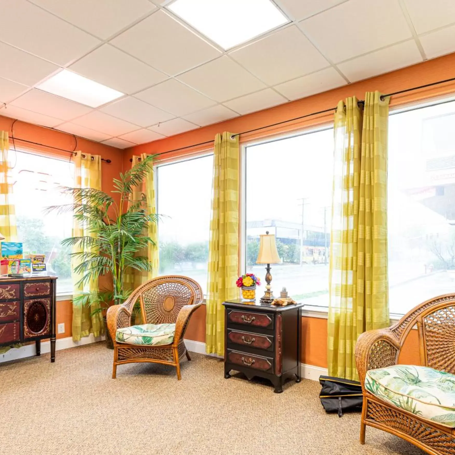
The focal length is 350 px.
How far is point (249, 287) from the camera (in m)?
3.525
